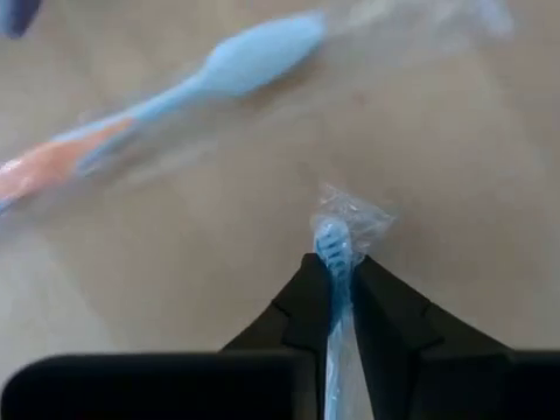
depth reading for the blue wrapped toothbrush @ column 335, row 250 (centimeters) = 10
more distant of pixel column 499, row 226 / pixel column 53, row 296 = pixel column 53, row 296
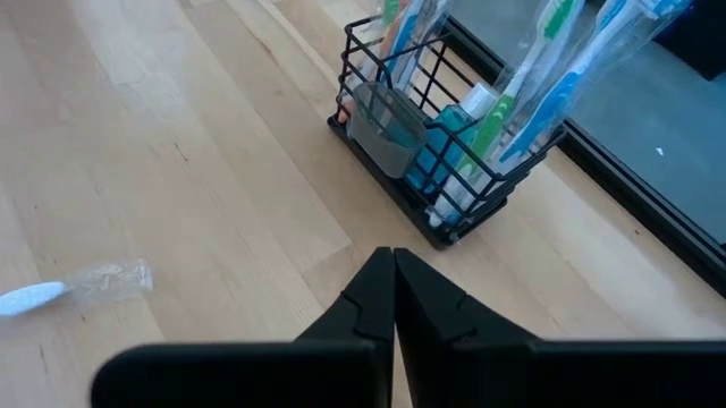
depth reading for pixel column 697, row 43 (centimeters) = 204
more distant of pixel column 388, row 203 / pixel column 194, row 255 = pixel column 388, row 203
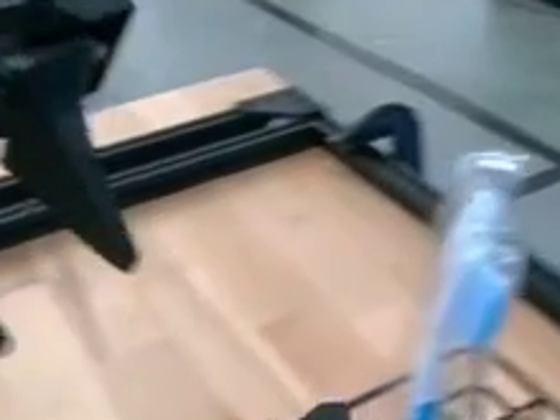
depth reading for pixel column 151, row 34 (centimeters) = 358
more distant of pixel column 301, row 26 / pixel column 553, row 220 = pixel column 301, row 26
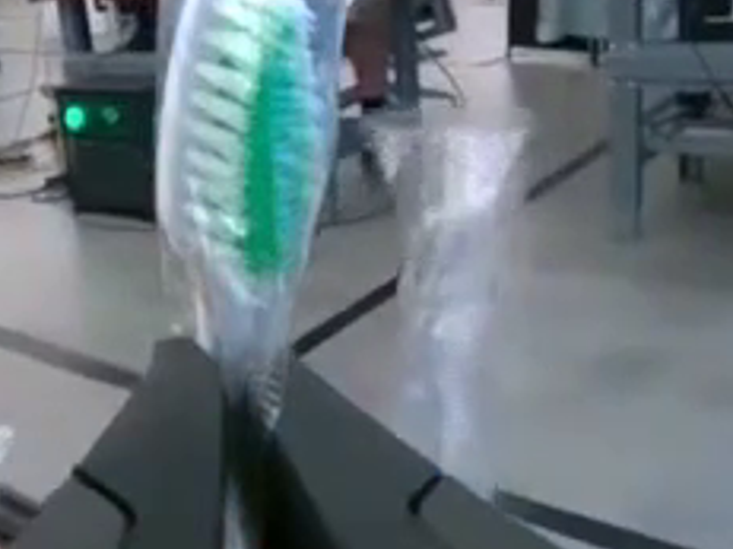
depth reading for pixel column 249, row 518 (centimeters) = 9
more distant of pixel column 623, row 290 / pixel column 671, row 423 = pixel column 623, row 290
